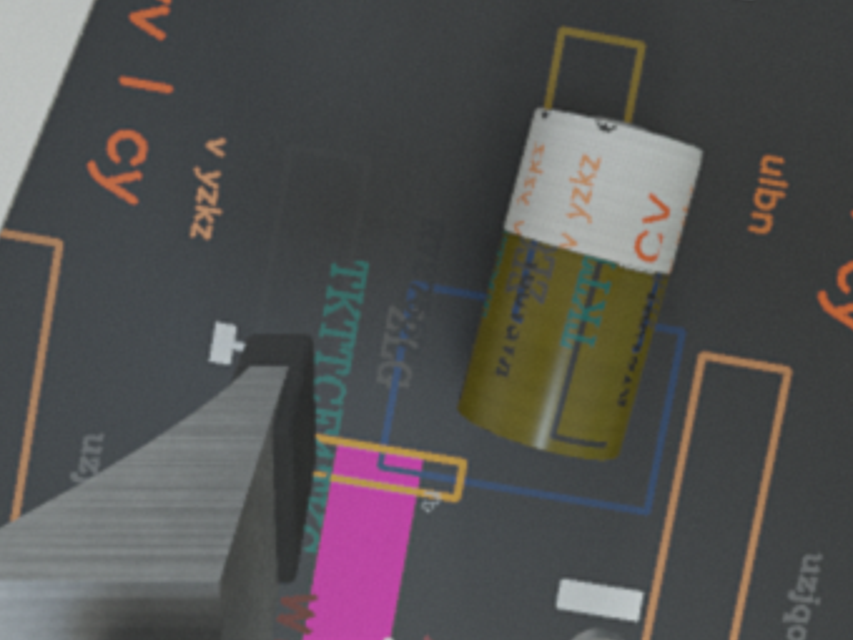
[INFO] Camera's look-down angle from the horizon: 81°
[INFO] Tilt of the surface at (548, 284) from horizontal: 30°
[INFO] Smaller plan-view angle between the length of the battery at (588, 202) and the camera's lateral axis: 75°
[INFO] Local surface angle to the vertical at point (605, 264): 87°
